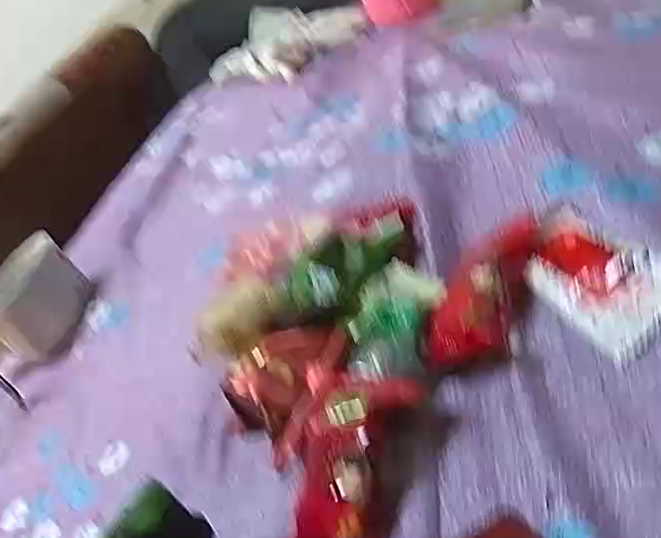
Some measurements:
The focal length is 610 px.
Prompt: Depth of the surface at x=391, y=189 minus depth of the surface at x=183, y=532?
[A] 0.091 m
[B] 0.408 m
[C] 0.150 m
[D] 0.248 m
Response: C

Prompt: I need the actual distance from the surface at x=28, y=179 to the surface at x=183, y=532, not the on-screen one.
[A] 1.505 m
[B] 0.336 m
[C] 0.711 m
[D] 3.186 m
Response: A

Prompt: Estimate how far the surface at x=70, y=271 lies from the surface at x=391, y=189 in the physical scene.
[A] 0.269 m
[B] 0.134 m
Response: A

Prompt: Which is further off, the surface at x=94, y=103 or the surface at x=498, y=376?
[A] the surface at x=498, y=376
[B] the surface at x=94, y=103
Response: B

Prompt: Which one is deeper in the image, the surface at x=28, y=179 or the surface at x=658, y=1?
[A] the surface at x=28, y=179
[B] the surface at x=658, y=1
Response: A

Prompt: How far does the camera sit from the surface at x=70, y=271?
[A] 0.446 m
[B] 0.140 m
[C] 0.250 m
[D] 0.797 m
Response: A

